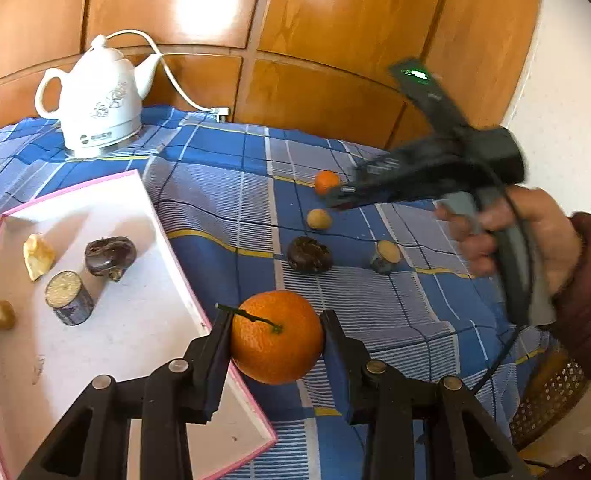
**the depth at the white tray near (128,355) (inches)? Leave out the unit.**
5.7

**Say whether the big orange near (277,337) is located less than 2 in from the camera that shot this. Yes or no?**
no

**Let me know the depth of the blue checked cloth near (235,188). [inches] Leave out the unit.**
12.9

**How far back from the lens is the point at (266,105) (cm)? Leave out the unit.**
52.0

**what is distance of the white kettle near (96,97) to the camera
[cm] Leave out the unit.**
25.6

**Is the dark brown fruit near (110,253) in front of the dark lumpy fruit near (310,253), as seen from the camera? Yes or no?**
yes

